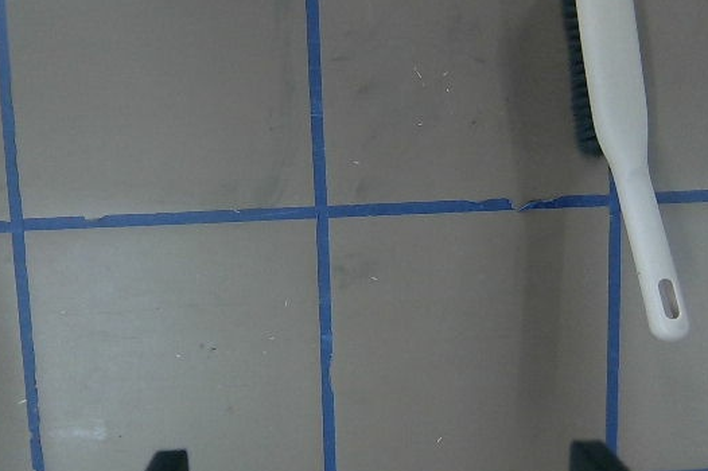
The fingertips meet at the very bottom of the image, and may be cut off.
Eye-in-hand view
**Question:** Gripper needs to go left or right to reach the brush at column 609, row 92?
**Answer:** right

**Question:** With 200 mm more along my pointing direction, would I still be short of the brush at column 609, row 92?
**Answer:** yes

